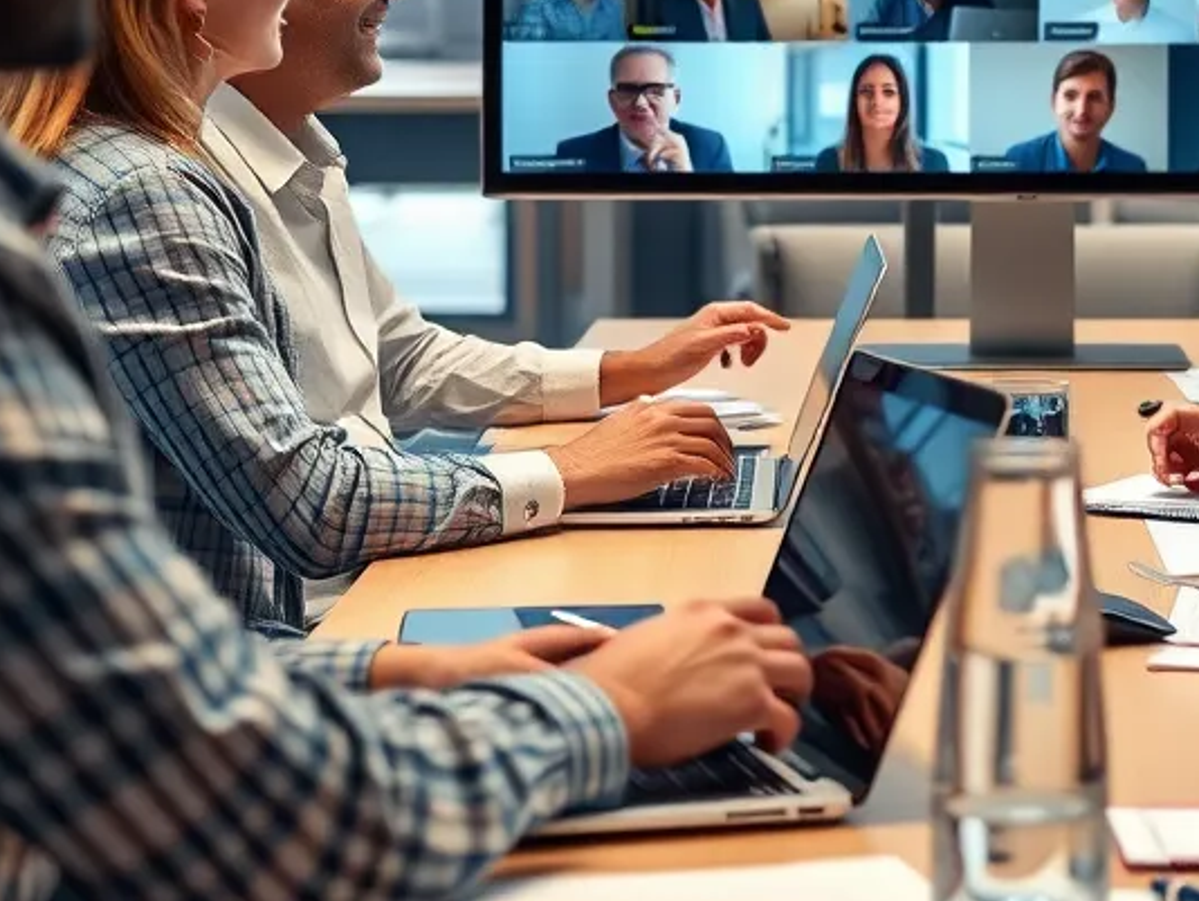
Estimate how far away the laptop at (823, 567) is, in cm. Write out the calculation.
Edge pixels: (406, 632), (1005, 400)
Actual size ~ 31.7 cm
Apparent size = sqrt((1005 - 406)**2 + (632 - 400)**2) = 642 px
Focal length ~ 2770 px
Distance = focal length * actual size / apparent size = 2770 * 31.7 / 642 = 136.8 cm
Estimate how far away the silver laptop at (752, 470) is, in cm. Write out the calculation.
Edge pixels: (569, 524), (877, 242)
Actual size ~ 33.3 cm
Apparent size = sqrt((877 - 569)**2 + (524 - 242)**2) = 418 px
Distance = focal length * actual size / apparent size = 2770 * 33.3 / 418 = 220.7 cm
